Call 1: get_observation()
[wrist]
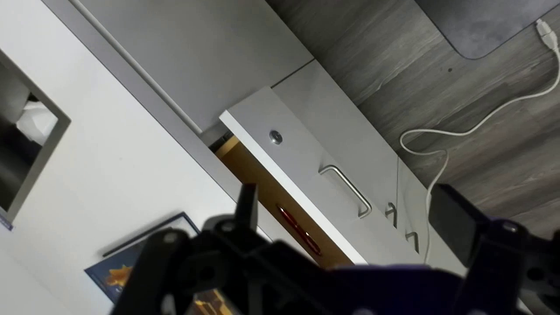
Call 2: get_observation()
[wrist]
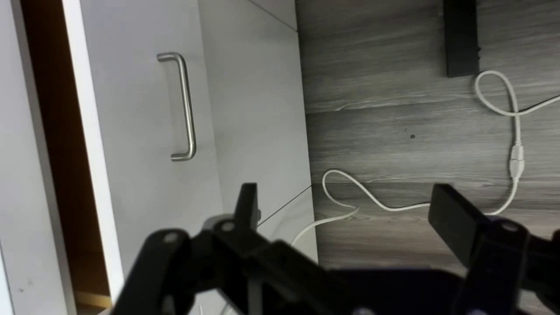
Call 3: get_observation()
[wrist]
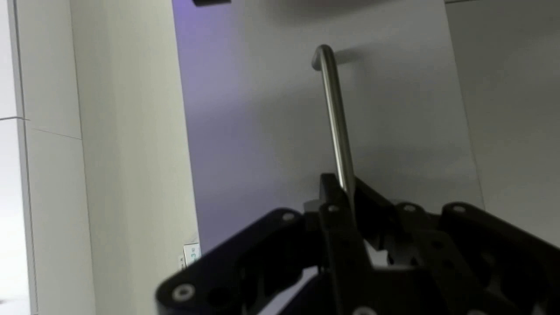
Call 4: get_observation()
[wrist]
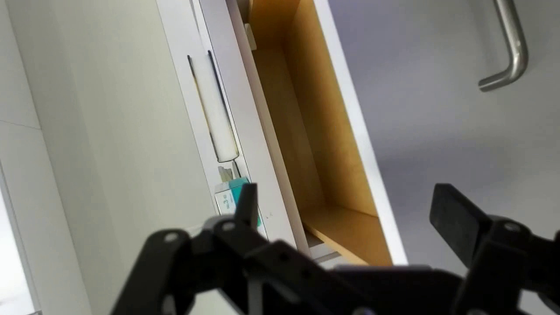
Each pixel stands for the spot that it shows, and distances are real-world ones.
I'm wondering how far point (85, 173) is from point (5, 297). 0.363 m.
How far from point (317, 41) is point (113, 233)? 0.828 m.
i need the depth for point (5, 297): 0.688 m.
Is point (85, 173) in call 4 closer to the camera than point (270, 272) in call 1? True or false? False.
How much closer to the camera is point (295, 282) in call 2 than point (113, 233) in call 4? 0.871 m.
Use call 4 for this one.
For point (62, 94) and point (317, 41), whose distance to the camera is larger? Point (62, 94).
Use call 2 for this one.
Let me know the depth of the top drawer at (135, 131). 0.292 m.
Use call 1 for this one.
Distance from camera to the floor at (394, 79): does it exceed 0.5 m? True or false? True.
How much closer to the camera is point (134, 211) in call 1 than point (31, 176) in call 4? 0.302 m.
